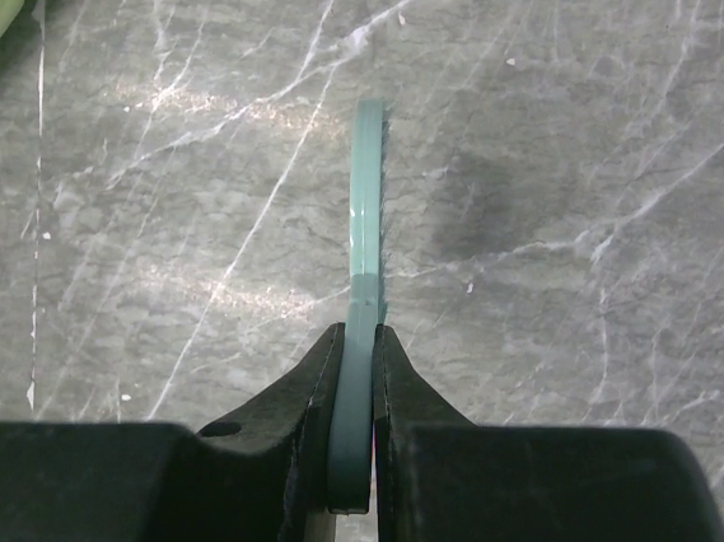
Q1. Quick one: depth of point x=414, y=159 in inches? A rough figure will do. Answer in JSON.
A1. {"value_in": 14}

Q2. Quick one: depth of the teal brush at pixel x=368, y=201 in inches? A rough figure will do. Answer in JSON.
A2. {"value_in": 7}

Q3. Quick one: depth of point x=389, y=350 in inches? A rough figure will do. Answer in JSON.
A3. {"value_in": 5}

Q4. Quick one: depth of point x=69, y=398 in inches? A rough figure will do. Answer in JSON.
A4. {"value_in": 17}

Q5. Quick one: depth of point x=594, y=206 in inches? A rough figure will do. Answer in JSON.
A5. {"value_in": 13}

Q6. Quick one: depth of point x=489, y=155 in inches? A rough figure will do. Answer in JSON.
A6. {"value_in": 13}

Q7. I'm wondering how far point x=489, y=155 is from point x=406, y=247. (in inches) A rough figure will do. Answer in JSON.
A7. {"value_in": 3}

